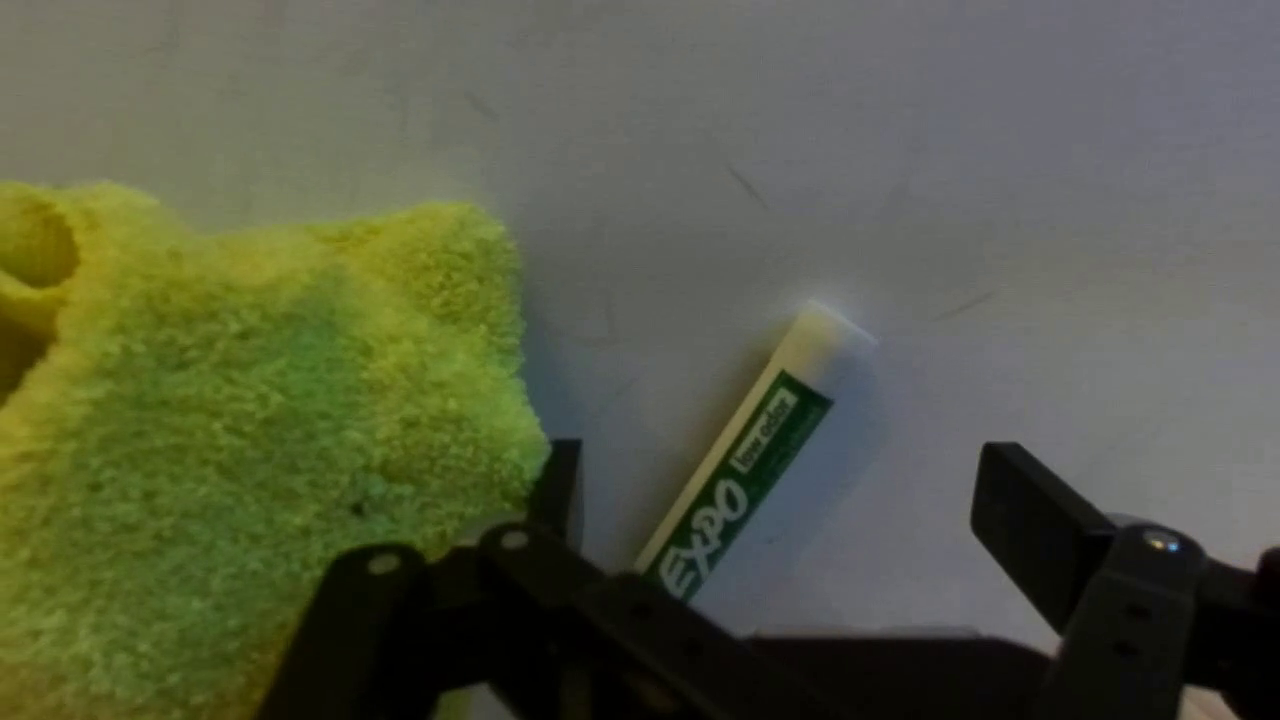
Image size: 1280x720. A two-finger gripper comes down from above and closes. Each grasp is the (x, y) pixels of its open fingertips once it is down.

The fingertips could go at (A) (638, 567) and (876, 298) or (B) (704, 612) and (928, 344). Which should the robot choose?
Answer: A

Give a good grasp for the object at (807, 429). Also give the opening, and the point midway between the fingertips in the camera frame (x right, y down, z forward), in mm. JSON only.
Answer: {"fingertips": [[685, 389], [808, 478]], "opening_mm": 40, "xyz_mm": [26, 18, 182]}

